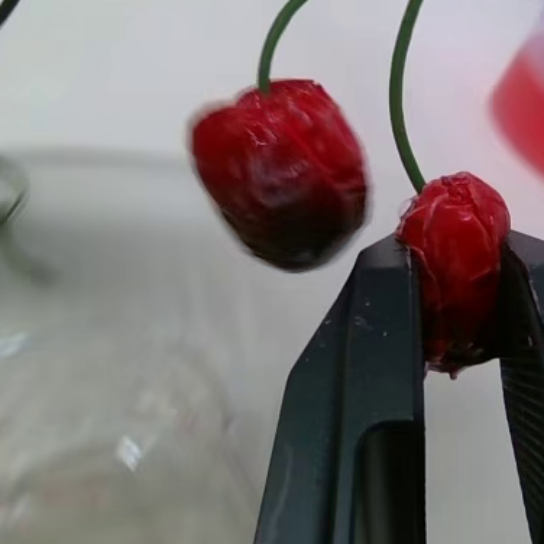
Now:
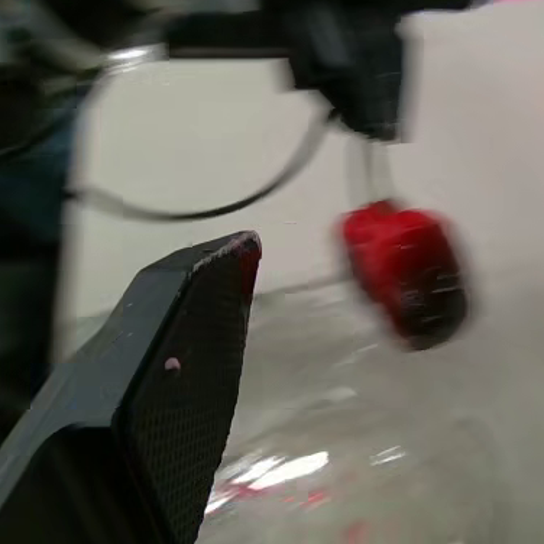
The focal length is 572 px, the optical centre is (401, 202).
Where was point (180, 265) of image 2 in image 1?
on the gripper
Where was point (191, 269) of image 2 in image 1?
on the gripper
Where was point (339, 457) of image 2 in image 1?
out of view
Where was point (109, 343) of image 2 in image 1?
on the gripper
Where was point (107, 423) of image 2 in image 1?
on the gripper
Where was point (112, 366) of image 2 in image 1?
on the gripper
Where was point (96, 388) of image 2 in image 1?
on the gripper
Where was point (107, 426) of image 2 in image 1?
on the gripper
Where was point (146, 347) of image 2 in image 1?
on the gripper
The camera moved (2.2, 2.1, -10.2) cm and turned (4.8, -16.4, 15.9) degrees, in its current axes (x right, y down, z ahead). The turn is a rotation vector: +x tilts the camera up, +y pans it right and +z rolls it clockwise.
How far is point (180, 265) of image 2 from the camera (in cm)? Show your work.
In image 1: it moves with the camera, so can't triangulate
Depth ≈ 7.6 cm
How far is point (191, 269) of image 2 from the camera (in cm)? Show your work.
In image 1: it moves with the camera, so can't triangulate
Depth ≈ 7.4 cm
